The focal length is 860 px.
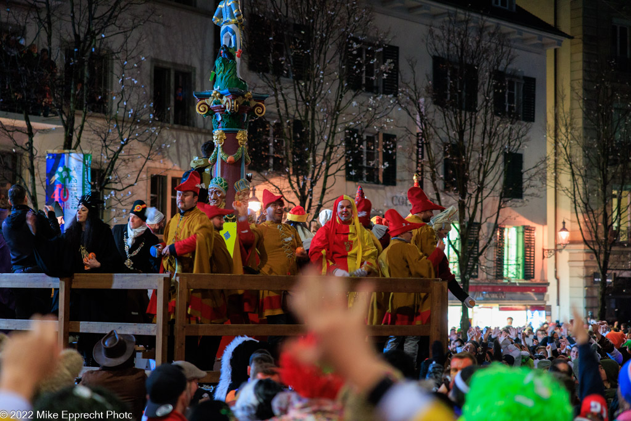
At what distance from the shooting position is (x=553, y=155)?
105 feet

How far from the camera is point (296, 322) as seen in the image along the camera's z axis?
9.69 m

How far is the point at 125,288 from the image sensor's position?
26.5ft

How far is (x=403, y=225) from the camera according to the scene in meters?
10.3

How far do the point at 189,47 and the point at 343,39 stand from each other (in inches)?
169

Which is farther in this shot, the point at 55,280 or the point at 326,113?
the point at 326,113

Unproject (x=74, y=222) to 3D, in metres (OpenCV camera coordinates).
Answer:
(-2.45, 0.13, 8.74)

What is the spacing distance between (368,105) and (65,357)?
22360 mm

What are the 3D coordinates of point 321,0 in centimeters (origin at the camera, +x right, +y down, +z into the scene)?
(17, -539, 2206)

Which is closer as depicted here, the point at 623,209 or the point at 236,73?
the point at 236,73

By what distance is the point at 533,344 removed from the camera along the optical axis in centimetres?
1641

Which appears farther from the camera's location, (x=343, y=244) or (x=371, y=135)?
(x=371, y=135)

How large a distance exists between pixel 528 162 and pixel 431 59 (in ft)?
19.0

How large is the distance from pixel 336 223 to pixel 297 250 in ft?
1.93

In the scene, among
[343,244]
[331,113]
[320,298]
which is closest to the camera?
[320,298]

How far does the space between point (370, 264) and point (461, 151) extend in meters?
16.9

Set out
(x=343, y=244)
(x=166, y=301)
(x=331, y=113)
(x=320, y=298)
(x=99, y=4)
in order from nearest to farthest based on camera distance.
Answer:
(x=320, y=298) < (x=166, y=301) < (x=343, y=244) < (x=99, y=4) < (x=331, y=113)

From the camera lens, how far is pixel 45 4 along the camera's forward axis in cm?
1905

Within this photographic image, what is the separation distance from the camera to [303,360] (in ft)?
11.0

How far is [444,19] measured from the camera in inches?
1131

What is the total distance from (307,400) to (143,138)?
64.4 feet

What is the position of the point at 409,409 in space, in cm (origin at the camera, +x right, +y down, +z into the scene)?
(31, 67, 287)

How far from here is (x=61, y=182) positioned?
1412cm
